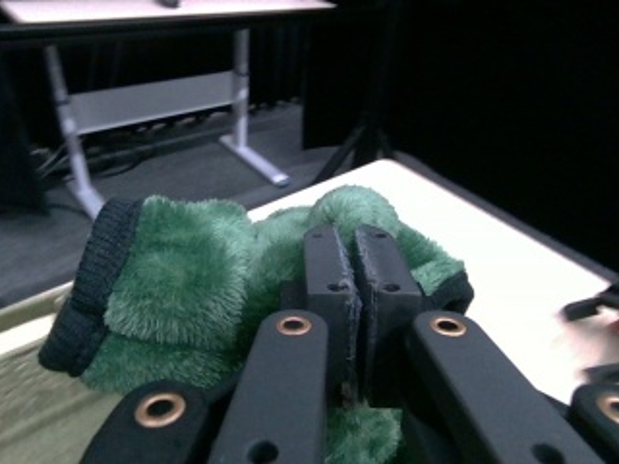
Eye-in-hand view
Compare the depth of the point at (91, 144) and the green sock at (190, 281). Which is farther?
The point at (91, 144) lies farther out.
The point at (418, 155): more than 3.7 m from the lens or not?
No.
